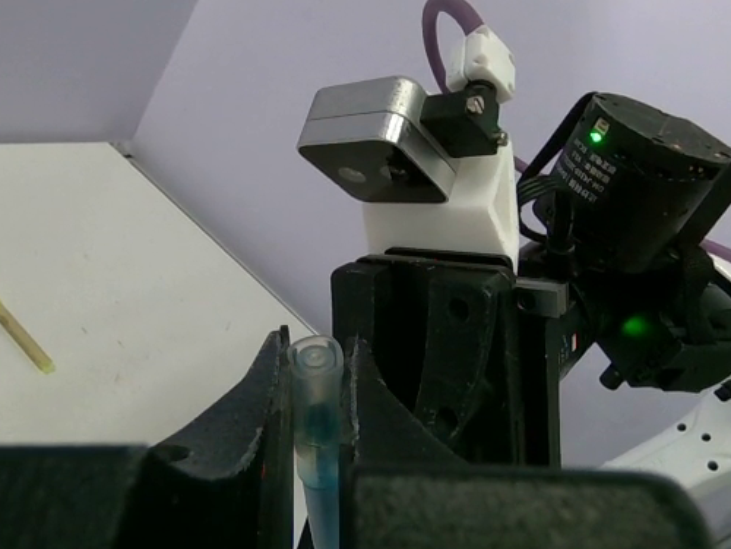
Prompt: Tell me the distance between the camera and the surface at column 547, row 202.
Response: The surface at column 547, row 202 sits about 9.4 inches away.

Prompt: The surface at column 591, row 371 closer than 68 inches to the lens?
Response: Yes.

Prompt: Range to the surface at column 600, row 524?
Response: 1.3 inches.

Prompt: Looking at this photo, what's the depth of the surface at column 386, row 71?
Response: Roughly 29.6 inches from the viewpoint.

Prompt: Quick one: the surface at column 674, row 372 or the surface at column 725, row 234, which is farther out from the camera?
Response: The surface at column 725, row 234 is further away.

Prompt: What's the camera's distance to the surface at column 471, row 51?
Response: I'd estimate 6.8 inches.

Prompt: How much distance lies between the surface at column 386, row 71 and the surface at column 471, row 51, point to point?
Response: That's roughly 24.1 inches.

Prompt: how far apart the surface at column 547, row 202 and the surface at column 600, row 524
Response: The distance is about 8.7 inches.

